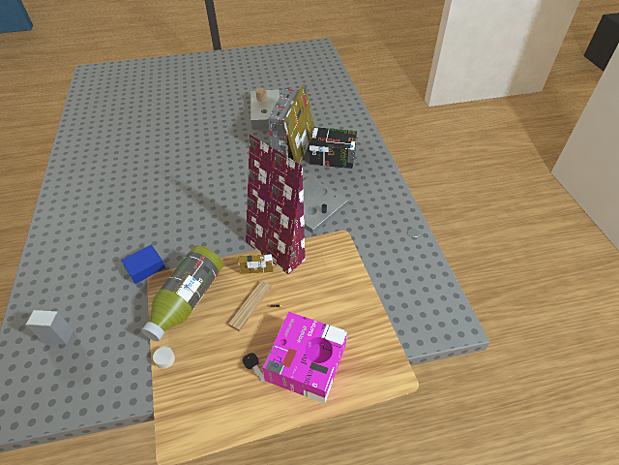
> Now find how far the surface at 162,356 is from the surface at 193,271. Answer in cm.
13.2
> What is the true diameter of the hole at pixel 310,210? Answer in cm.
2.3
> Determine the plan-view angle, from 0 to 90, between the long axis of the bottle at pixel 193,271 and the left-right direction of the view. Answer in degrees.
67
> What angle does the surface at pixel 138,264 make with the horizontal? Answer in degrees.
1
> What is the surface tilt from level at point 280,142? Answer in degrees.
90
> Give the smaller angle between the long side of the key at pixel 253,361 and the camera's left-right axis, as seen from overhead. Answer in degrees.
56
